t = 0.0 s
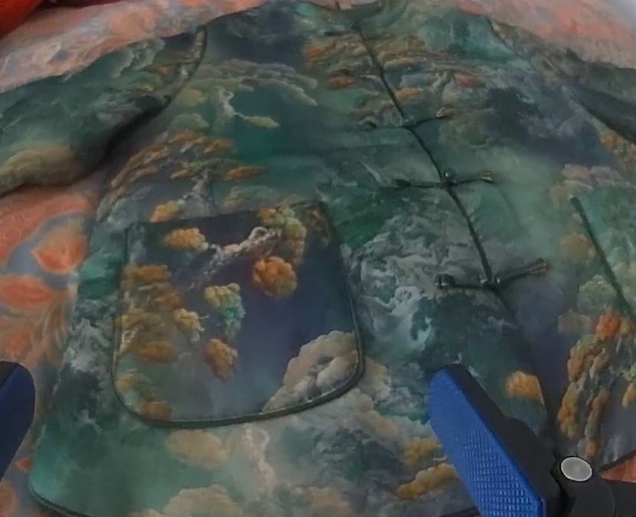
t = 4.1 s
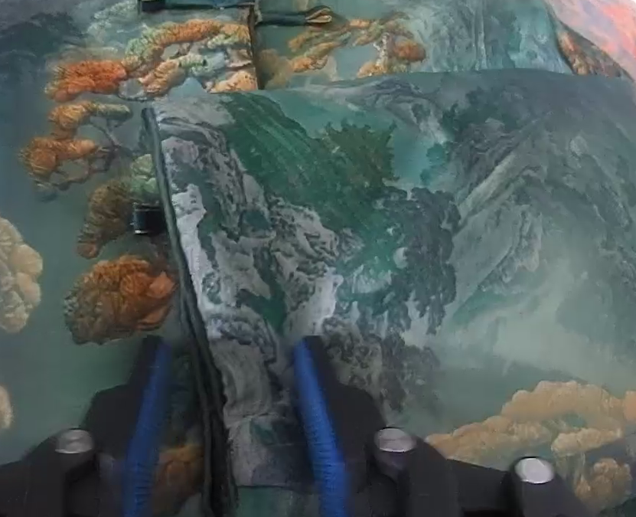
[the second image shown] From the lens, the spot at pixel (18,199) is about 10 centimetres away.
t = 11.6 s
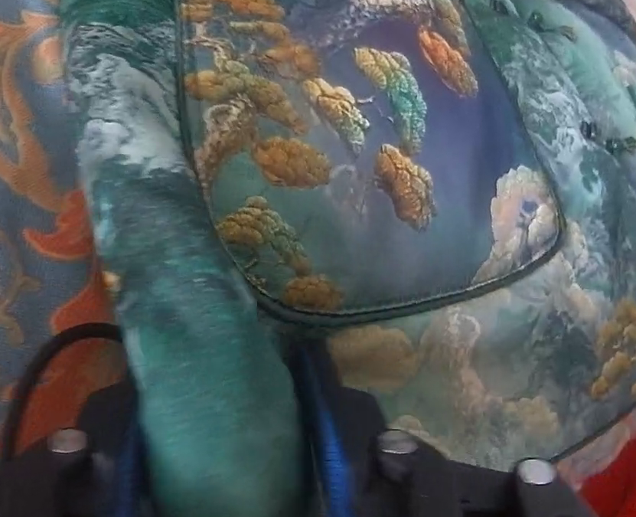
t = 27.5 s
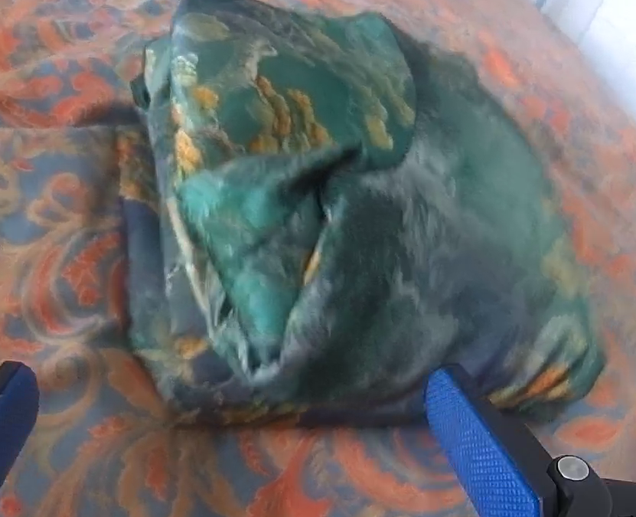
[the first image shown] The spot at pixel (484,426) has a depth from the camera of 9 centimetres.
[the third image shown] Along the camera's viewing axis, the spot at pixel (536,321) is 16 centimetres out.
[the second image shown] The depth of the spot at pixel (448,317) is 12 centimetres.
